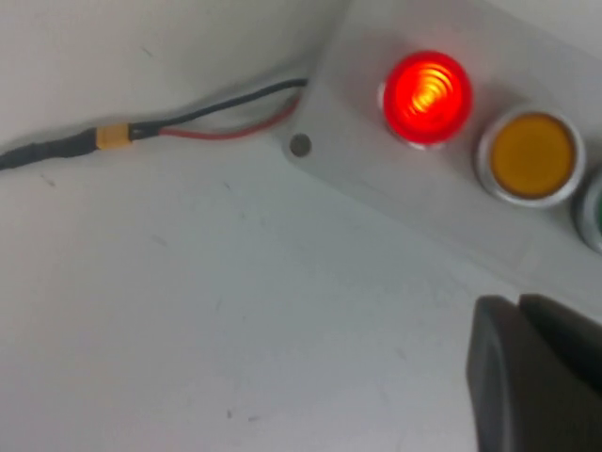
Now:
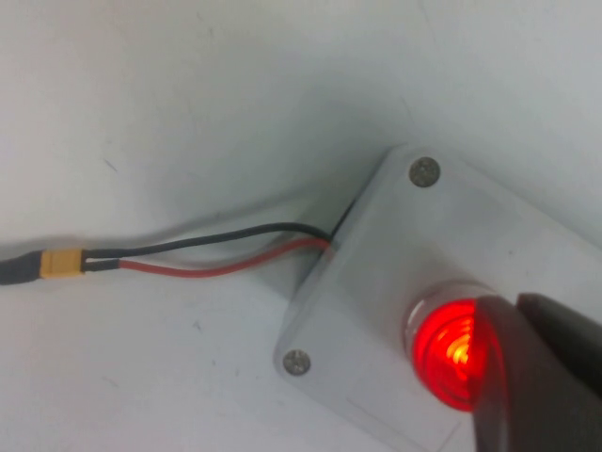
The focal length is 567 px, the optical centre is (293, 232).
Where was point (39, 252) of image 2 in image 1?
[94, 128]
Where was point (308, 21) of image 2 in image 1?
out of view
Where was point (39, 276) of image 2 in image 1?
[96, 147]
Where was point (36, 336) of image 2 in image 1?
[94, 203]
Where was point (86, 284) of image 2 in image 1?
[133, 154]
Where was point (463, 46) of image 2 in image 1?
out of view
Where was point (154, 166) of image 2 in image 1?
[182, 47]
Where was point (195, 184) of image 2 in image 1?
[216, 59]
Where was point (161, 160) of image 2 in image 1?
[187, 42]
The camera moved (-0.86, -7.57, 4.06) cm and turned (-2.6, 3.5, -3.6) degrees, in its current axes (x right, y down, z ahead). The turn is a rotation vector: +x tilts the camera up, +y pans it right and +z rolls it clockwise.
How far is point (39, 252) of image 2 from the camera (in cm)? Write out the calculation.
In image 1: (94, 128)
Lens distortion: small
Without the rotation = (94, 128) rotated by (2.6, -3.5, 3.6) degrees = (60, 84)
Parallax in y = 84 − 252 = -168 px
Pixels from centre = 84 − 232 = -148 px
Depth = (focal length × move down − pixels from centre × move ahead) ÷ parallax = (567 × (-7.57) − (-148) × 4.06) ÷ (-168) = (-4292.19 − (-600.88)) ÷ (-168) = -3691.31 ÷ (-168) = 22.0 cm
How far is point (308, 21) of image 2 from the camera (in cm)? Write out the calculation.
In image 1: out of view, so can't triangulate
Depth by eye ≈ 20.4 cm
